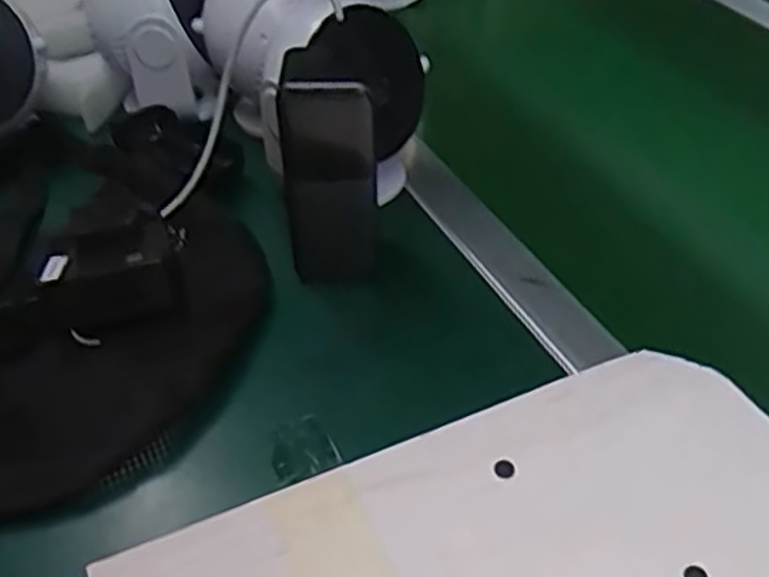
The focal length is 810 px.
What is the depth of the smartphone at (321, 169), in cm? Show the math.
Edge pixels: (323, 82), (336, 282)
Physical size across the line of sight ≈ 11.9 cm
Apparent size = √((336 − 323)² + (282 − 82)²) = 200 px
Distance = focal length × physical size ÷ apparent size = 810 × 11.9 ÷ 200 = 48.2 cm
